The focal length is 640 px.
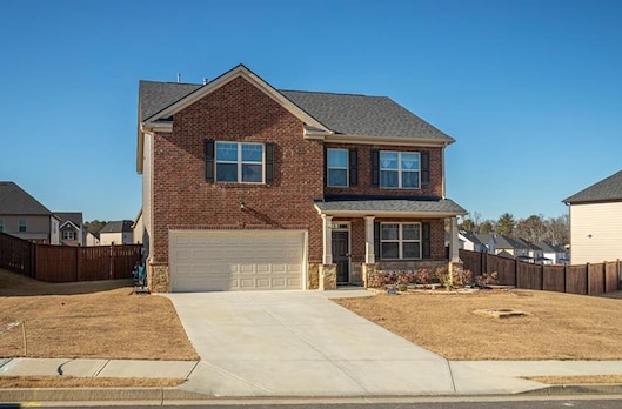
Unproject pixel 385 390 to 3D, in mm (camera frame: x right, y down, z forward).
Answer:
(1182, 2970, 10201)

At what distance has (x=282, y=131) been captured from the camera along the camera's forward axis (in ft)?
77.5

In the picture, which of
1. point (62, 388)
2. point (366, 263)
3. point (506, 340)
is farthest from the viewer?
point (366, 263)

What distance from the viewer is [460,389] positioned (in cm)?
1030

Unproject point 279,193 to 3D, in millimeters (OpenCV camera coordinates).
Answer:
(-1168, -413, 23512)

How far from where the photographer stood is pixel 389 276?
24334mm

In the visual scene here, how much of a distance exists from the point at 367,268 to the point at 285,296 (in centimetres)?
412

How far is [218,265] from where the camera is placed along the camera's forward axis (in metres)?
22.8

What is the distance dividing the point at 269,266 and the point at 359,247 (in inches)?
147

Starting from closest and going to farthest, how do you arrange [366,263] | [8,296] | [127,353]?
1. [127,353]
2. [8,296]
3. [366,263]

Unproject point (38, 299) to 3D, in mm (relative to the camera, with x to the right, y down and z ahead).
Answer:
(-8348, 2895, 19675)

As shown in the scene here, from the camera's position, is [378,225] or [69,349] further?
[378,225]

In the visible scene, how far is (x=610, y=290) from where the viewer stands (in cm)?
3353

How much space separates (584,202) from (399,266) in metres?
17.3

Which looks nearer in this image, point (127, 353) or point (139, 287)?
point (127, 353)

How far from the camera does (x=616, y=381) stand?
35.3 feet

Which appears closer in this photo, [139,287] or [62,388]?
[62,388]

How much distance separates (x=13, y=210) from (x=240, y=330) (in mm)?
46212

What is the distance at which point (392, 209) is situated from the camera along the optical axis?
24329mm

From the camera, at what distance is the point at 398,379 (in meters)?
10.9

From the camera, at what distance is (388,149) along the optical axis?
84.4 ft

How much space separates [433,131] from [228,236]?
9.84 metres

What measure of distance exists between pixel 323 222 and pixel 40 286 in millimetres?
10780
